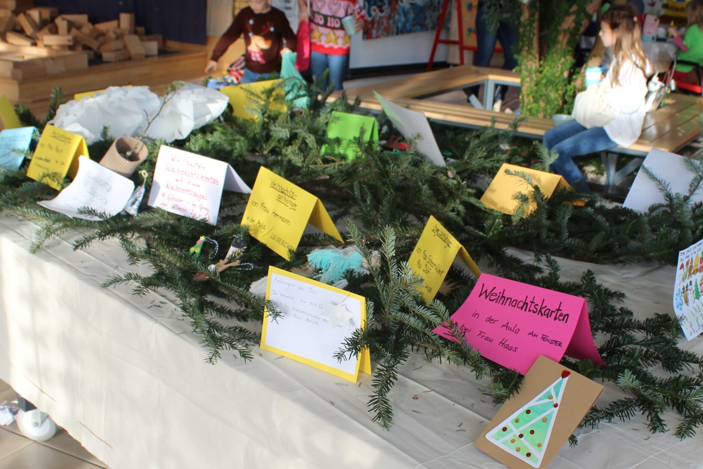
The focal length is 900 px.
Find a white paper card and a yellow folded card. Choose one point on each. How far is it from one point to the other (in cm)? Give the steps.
White paper card: pixel (676, 181), depth ≈ 185.0 cm
Yellow folded card: pixel (313, 323), depth ≈ 132.8 cm
Difference across the image ≈ 70.9 cm
Depth difference = 185.0 − 132.8 = 52.2 cm
Total distance = √(difference across the image² + depth difference²) = √(70.9² + 52.2²) = 88.0 cm
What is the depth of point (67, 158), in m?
1.862
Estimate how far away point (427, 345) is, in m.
1.335
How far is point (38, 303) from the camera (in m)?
1.633
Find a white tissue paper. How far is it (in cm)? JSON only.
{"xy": [141, 113], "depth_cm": 210.4}
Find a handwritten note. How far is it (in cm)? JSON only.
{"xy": [524, 324], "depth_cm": 130.0}
